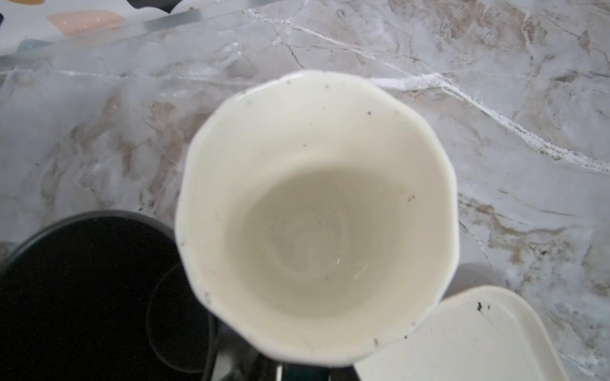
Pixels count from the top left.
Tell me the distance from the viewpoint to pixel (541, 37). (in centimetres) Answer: 24.0 centimeters
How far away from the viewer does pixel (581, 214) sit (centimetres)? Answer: 19.3 centimeters
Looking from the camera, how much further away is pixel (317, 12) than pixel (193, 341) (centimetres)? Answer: 8.6 centimeters
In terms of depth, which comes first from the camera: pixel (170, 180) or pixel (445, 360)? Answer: pixel (445, 360)
